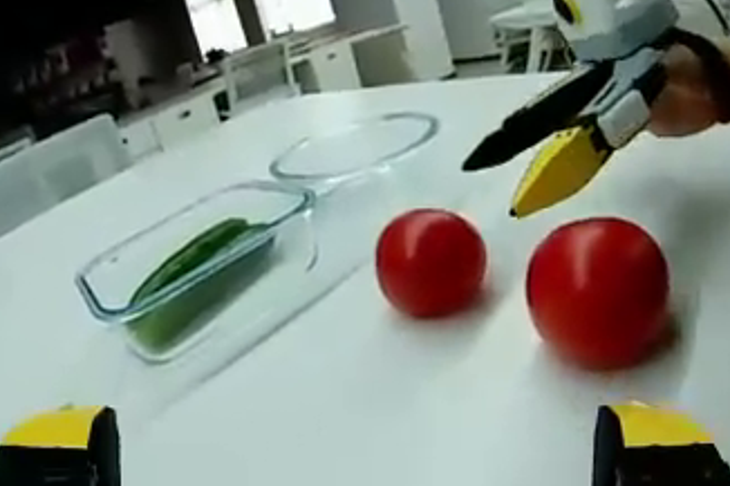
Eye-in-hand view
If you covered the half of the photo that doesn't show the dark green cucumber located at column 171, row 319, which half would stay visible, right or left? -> left
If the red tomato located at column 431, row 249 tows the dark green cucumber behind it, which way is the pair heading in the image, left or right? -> right
